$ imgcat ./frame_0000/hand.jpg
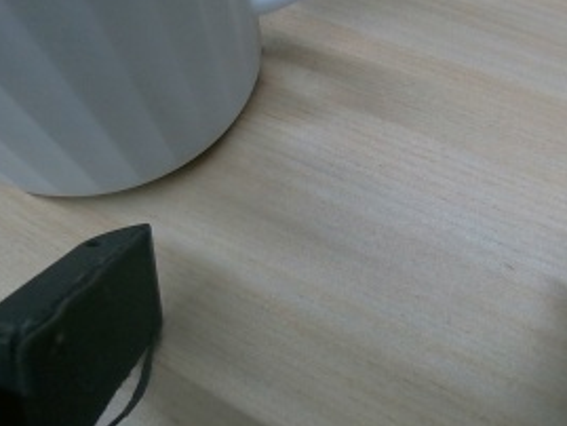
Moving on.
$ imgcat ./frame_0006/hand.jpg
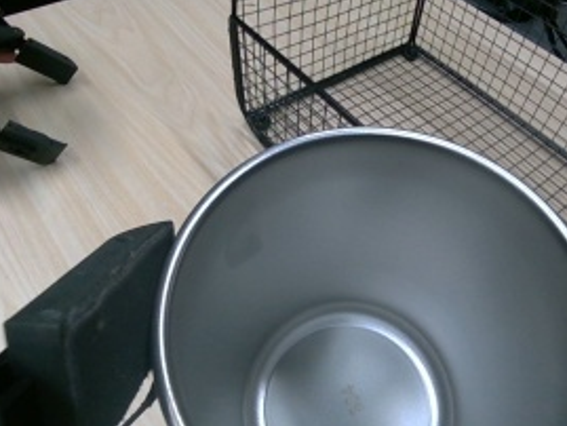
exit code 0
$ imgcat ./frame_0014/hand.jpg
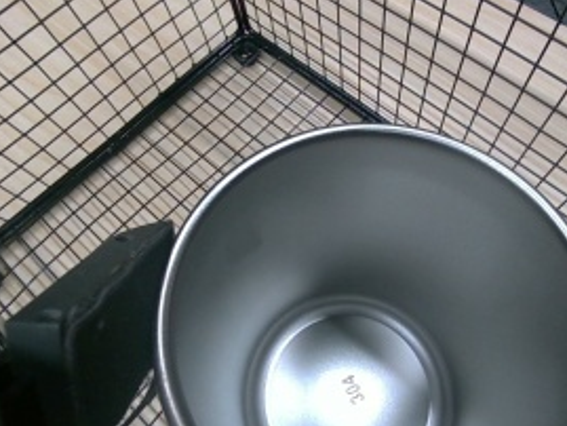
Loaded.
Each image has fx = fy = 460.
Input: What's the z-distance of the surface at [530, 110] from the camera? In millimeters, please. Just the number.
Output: 239
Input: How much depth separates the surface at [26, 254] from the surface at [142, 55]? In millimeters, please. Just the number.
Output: 41
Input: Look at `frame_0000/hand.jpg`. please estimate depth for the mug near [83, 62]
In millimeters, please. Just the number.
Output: 75
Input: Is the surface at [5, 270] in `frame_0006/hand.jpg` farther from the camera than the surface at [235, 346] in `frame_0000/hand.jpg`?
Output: yes
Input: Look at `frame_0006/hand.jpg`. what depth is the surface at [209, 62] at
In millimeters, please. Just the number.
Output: 444
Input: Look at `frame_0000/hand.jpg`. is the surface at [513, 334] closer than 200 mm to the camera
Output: yes
